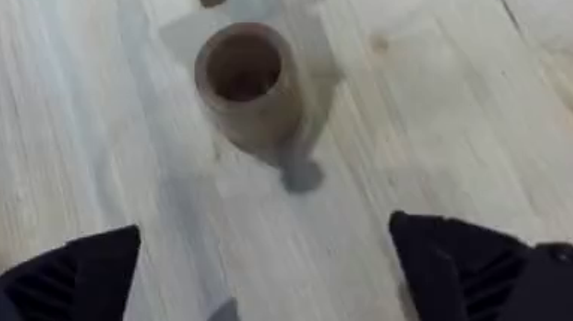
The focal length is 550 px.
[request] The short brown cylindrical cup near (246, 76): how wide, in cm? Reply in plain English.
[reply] The estimated width of the short brown cylindrical cup near (246, 76) is 5.5cm.
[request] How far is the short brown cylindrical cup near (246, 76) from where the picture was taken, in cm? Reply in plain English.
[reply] The distance between the lens and the short brown cylindrical cup near (246, 76) is 35.6cm.
